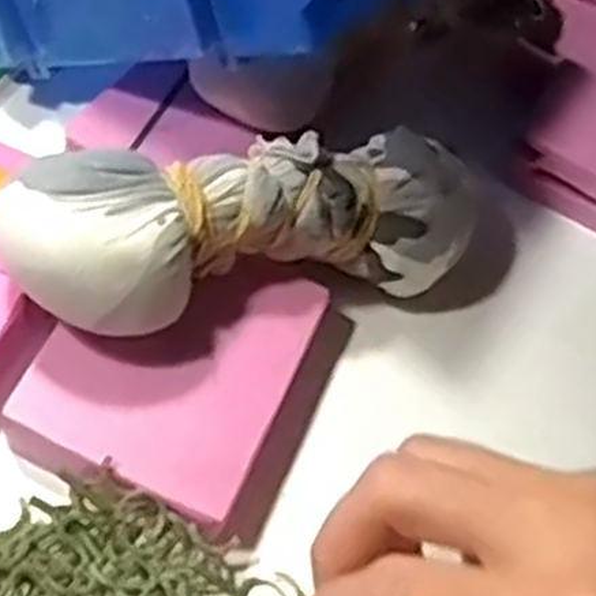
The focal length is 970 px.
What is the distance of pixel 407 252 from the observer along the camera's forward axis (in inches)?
12.16

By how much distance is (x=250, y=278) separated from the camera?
30.8cm

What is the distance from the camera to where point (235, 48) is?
0.290 m

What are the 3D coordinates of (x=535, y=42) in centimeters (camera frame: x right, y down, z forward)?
(9.7, -10.5, 40.5)

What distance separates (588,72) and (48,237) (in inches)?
9.61

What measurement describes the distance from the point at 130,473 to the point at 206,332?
0.052 metres

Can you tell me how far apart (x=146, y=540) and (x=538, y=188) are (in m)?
0.206

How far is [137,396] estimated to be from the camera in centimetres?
27.5

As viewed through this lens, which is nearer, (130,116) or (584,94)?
(130,116)

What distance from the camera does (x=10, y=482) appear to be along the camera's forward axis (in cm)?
27.0

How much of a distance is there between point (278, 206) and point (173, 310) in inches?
1.72

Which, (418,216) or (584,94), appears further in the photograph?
(584,94)

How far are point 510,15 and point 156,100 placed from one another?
153 millimetres

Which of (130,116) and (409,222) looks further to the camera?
(130,116)

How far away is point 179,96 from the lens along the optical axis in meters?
0.342

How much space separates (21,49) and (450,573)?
0.760 feet

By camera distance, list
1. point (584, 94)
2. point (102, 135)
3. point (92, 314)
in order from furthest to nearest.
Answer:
point (584, 94) > point (102, 135) > point (92, 314)

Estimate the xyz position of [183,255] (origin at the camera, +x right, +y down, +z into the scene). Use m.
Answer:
(-0.032, -0.012, 0.266)

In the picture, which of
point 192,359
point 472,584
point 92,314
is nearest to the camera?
point 472,584

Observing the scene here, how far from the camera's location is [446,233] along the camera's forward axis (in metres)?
0.312

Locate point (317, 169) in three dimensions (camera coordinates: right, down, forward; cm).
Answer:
(0.6, -3.9, 29.4)

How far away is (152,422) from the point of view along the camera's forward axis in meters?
0.271

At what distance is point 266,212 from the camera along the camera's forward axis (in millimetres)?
280
